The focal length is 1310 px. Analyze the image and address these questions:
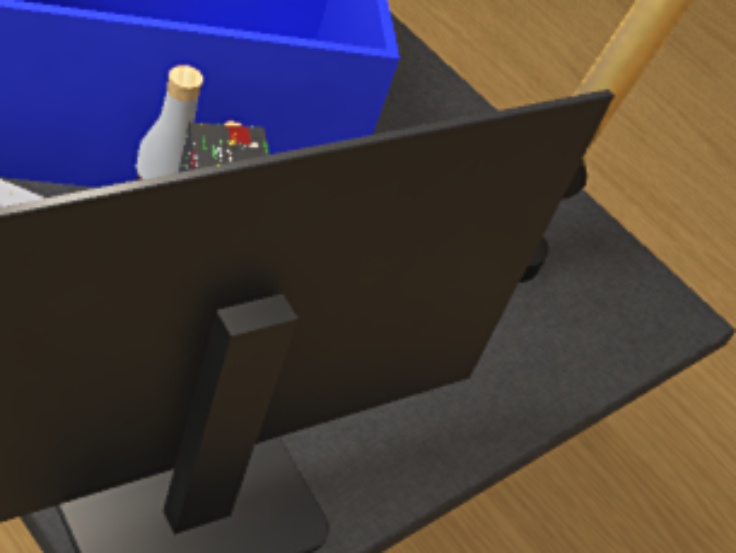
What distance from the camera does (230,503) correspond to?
112.4 cm

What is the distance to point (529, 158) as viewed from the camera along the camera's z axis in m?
1.002

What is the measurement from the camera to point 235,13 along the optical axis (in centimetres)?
159.0

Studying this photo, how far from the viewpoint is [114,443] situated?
100.6 cm

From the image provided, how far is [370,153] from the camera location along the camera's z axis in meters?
0.894

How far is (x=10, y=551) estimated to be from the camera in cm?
197.7
